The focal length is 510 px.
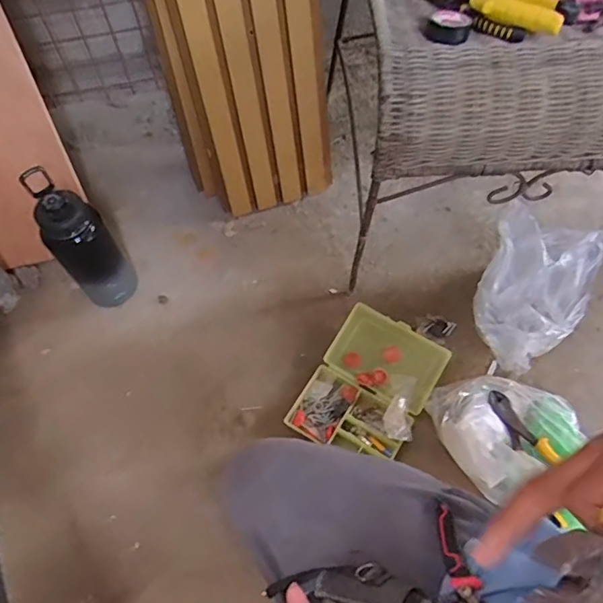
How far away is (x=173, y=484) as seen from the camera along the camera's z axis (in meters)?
0.75

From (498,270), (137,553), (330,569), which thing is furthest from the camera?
(498,270)

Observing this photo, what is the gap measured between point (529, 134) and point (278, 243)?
47.2cm

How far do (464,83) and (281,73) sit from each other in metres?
0.34

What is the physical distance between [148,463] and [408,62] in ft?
2.11

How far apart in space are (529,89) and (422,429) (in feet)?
1.58

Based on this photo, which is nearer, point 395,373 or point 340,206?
point 395,373

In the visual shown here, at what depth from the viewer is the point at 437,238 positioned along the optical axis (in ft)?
3.12

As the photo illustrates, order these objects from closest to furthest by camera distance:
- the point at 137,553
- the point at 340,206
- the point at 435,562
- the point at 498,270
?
the point at 435,562, the point at 137,553, the point at 498,270, the point at 340,206

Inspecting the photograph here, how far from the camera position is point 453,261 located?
0.93 metres

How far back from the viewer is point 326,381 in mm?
806

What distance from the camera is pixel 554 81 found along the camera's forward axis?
56.6cm

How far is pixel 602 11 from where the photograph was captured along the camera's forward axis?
2.038 ft

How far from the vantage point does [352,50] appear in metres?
1.19

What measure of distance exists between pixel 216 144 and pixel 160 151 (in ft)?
0.79

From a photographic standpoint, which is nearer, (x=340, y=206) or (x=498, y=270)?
(x=498, y=270)

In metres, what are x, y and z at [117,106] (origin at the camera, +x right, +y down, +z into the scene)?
(-0.393, -0.416, 1.085)

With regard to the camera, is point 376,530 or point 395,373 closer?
point 376,530

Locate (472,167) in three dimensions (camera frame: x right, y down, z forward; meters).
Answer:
(0.207, -0.163, 0.618)

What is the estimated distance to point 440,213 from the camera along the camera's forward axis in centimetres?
98.3

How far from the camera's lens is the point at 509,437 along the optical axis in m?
0.72

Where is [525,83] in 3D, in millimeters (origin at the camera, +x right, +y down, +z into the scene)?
(250, -243, 568)

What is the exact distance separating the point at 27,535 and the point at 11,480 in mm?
81
